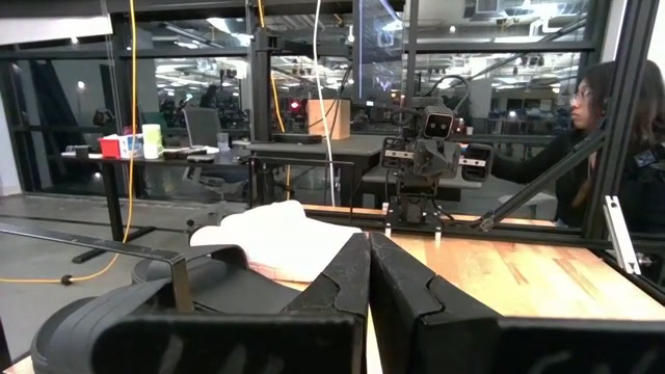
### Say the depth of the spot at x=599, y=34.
274.0 cm.

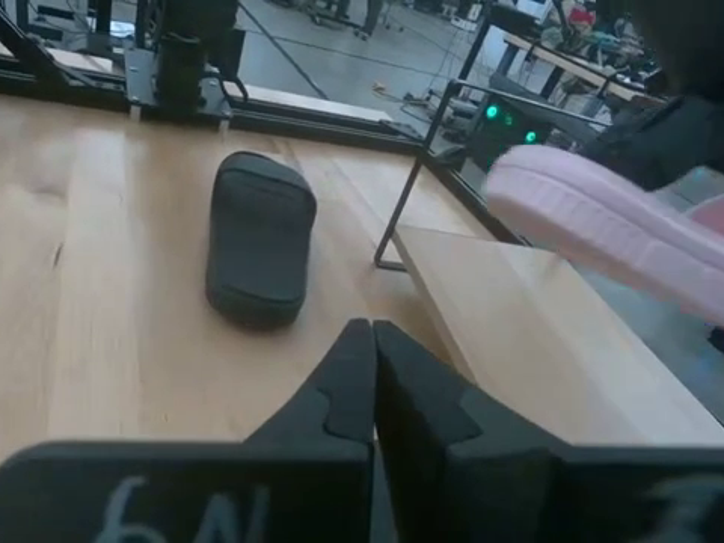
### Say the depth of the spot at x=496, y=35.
391.9 cm.

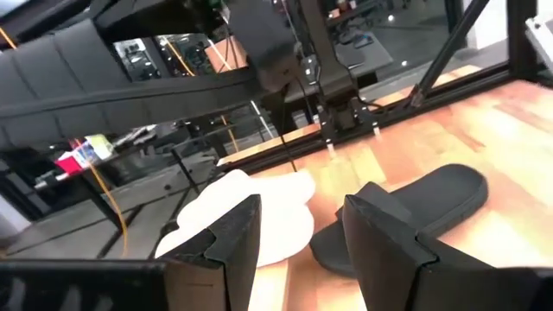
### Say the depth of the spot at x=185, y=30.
19.4 cm.

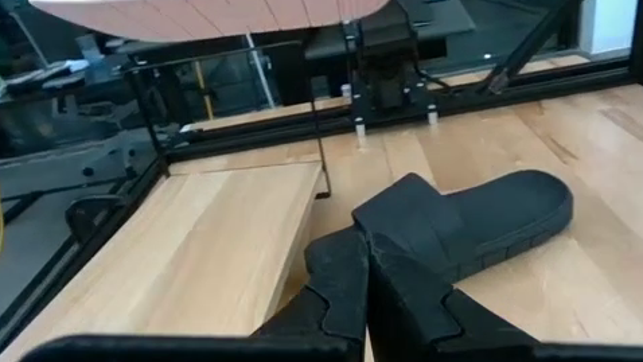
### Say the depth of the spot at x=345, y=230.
40.2 cm.

